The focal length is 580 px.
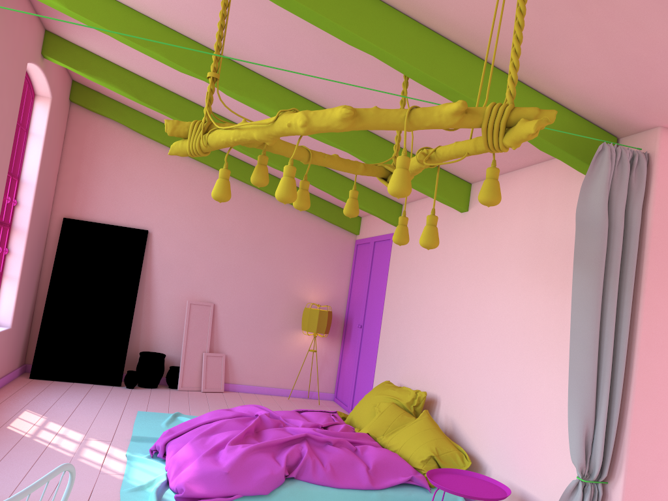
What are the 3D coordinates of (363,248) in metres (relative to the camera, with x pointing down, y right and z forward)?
(-0.14, 0.46, 8.90)

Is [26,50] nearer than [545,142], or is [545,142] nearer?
[545,142]

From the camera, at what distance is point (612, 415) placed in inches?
135

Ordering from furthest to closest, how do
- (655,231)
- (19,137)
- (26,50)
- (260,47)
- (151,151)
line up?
(151,151) → (19,137) → (26,50) → (260,47) → (655,231)

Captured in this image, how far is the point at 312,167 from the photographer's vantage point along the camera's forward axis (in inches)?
284

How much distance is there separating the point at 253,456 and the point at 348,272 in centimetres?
515

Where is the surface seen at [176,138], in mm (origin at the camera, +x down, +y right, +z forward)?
(-1738, -2310, 8482)

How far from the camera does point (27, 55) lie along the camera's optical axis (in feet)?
19.6

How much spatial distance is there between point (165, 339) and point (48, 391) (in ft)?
5.95

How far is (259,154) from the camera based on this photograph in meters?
7.05

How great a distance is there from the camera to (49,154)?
750 cm

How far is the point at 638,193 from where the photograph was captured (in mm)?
3508

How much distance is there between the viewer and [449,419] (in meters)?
5.47

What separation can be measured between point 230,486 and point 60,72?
5.89 metres

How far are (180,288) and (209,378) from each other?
138 cm

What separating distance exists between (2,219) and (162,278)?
92.2 inches

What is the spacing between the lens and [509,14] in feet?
10.1

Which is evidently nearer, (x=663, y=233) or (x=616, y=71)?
(x=616, y=71)

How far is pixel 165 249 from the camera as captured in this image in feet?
28.0

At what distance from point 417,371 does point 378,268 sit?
213 cm

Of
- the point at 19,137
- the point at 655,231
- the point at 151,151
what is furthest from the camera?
the point at 151,151

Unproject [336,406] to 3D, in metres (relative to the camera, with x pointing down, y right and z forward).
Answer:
(2.24, 0.03, 8.68)

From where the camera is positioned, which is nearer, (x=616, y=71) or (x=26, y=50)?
(x=616, y=71)
